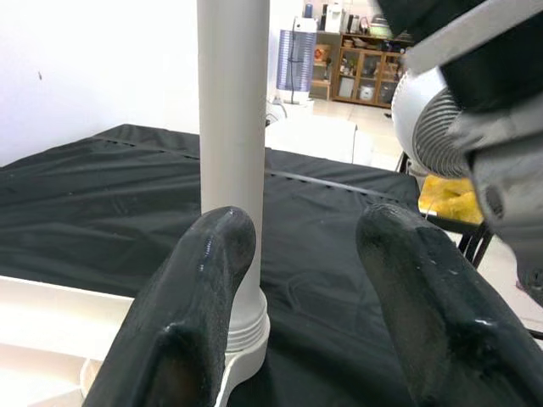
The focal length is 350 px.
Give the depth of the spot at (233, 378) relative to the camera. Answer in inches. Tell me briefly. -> Measured from the camera, the spot at (233, 378) is 9 inches away.
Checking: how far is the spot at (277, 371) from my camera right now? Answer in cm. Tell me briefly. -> The distance from the camera to the spot at (277, 371) is 26 centimetres.
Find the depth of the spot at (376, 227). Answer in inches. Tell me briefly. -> The camera is separated from the spot at (376, 227) by 3 inches.
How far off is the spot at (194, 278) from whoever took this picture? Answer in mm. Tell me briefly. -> The spot at (194, 278) has a depth from the camera of 63 millimetres.
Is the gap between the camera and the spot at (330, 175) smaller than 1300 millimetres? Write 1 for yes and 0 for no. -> 1
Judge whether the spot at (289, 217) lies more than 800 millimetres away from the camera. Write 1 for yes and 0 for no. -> 0
